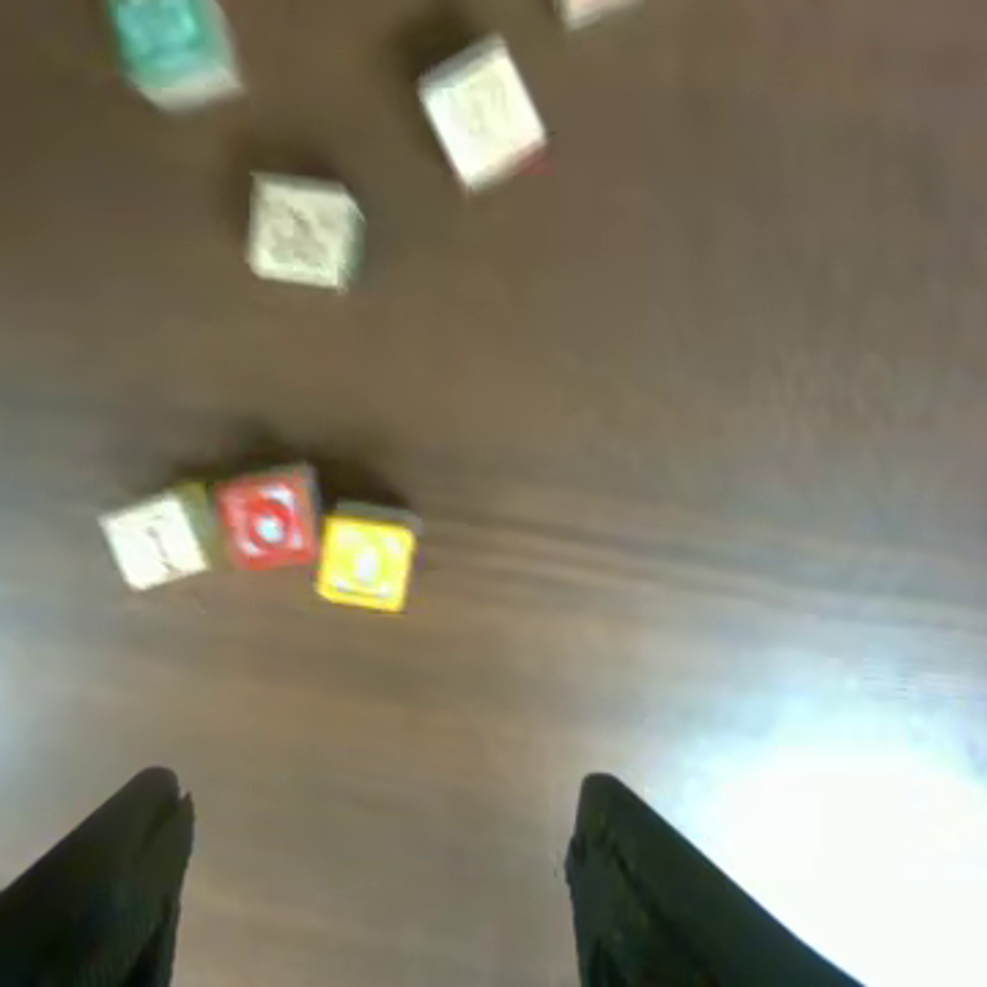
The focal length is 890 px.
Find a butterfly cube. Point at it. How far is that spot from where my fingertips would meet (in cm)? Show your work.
Where the fingertips would meet: pixel (371, 817), depth: about 9.5 cm
Butterfly cube: pixel (475, 97), depth: about 27.5 cm
Ahead = object depth - fingertip depth = 27.5 - 9.5 = 18.0 cm
Right of the fingertips: about 3.2 cm
Down from the fingertips: about -15.6 cm
Distance = sqrt(ahead^2 + right^2 + down^2) = sqrt(18.0^2 + 3.2^2 + (-15.6)^2) = 24.0 cm
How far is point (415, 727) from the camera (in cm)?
35.6
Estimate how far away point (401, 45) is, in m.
0.30
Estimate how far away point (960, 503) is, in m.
0.31
